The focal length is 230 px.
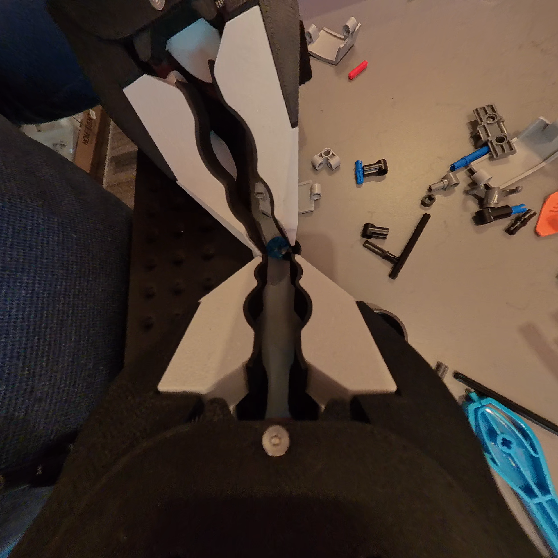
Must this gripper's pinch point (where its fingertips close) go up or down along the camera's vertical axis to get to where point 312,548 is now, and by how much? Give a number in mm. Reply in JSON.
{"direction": "down", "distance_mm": 57}

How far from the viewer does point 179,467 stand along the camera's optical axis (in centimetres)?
4.5

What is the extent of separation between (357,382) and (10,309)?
15.7 centimetres

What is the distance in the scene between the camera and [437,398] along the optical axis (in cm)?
6.2

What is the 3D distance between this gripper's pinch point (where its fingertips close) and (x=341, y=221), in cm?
5.3

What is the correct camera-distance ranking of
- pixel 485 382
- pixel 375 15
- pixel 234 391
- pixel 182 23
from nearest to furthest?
pixel 234 391, pixel 182 23, pixel 485 382, pixel 375 15

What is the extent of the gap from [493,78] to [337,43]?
0.391ft

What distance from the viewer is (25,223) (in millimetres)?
123

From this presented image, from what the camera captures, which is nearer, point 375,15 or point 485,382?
point 485,382

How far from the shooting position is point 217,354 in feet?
0.237

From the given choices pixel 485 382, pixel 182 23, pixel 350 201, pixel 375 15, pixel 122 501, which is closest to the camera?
pixel 122 501

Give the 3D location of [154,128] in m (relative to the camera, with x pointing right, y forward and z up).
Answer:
(-0.059, 0.110, 0.071)

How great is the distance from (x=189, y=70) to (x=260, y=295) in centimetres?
11.7

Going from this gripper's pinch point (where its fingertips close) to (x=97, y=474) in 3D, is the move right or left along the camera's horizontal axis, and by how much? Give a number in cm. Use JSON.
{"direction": "left", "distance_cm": 3.7}

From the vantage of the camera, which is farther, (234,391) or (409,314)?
(409,314)

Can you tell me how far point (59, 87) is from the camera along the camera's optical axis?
19.8 centimetres

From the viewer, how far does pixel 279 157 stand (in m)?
0.113

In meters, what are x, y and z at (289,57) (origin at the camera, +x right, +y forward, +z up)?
(0.004, 0.092, 0.087)

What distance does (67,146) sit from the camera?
67.80 inches

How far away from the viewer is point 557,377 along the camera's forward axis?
0.391 feet

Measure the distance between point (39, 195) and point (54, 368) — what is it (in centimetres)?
9.8

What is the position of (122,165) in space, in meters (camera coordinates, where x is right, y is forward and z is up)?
(-1.226, 1.834, 0.889)

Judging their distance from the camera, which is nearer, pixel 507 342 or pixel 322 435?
pixel 322 435

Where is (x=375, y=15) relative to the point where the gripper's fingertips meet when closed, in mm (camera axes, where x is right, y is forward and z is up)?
(80, 42, 204)

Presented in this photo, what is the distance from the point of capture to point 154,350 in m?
0.073

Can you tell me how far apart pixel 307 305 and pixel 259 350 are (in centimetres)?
6.4

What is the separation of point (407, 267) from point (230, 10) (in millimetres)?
149
